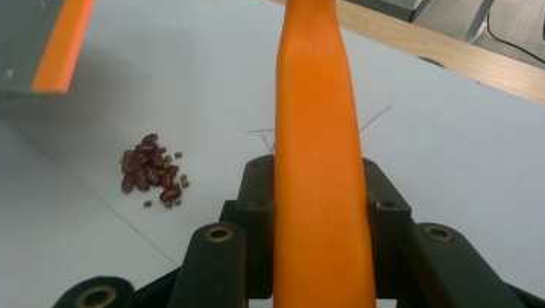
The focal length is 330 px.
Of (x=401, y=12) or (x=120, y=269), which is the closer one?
(x=120, y=269)

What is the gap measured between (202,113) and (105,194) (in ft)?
0.328

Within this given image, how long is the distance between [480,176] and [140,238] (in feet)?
0.807

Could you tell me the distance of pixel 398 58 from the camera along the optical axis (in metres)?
0.336

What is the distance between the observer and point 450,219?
221 mm

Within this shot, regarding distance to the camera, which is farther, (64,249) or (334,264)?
(64,249)

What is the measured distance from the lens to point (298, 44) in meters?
0.113

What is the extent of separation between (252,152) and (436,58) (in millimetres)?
256

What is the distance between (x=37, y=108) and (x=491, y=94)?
1.328 ft

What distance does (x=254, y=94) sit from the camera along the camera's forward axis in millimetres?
299

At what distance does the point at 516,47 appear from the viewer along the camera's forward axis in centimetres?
152.4

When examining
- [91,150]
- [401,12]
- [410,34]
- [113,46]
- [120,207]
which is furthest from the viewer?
[401,12]

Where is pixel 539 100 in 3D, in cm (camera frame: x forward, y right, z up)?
(32.9, 27.1, 5.4)

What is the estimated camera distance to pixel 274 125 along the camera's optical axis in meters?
0.275

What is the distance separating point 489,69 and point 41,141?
1.446 ft

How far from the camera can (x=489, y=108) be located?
0.290 metres

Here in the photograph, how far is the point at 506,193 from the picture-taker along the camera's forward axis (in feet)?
0.768

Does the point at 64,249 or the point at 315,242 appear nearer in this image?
the point at 315,242

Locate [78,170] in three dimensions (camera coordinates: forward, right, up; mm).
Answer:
(244, -143, -12)

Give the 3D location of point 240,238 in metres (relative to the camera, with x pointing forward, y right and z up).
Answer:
(0.070, -0.007, -0.018)

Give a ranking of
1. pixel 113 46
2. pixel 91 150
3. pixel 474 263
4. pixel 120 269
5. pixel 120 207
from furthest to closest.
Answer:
pixel 113 46, pixel 91 150, pixel 120 207, pixel 120 269, pixel 474 263

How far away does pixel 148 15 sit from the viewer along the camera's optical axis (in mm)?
380

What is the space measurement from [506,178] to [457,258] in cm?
22.9
